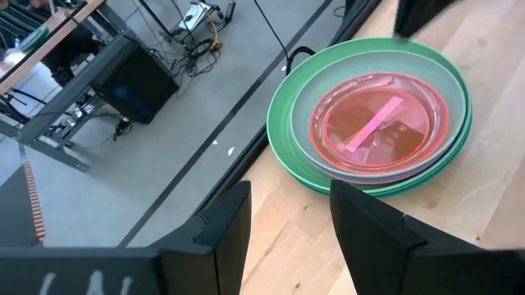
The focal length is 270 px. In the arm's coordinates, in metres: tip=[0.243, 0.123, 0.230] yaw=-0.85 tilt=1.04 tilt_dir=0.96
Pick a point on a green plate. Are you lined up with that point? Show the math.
Green plate: at (299, 167)
Going straight down, the gripper lands at: (358, 291)
Gap right in the image ≈ -0.040 m
Gap up in the image ≈ 0.138 m
Image right, in the arm's axes = (cos(yaw), sin(yaw)) = (cos(-0.85), sin(-0.85)) = (0.660, -0.751)
Image up, in the arm's axes = (-sin(yaw), cos(yaw)) = (0.751, 0.660)
Move = gap right · image right + gap up · image up = -0.040 · (0.660, -0.751) + 0.138 · (0.751, 0.660) = (0.077, 0.121) m
New position = tip + move = (0.243, 0.123) + (0.077, 0.121) = (0.320, 0.244) m
Distance to move = √(0.077² + 0.121²) = 0.143 m
Lined up (within 0.02 m)? 0.143 ≥ 0.02, so no
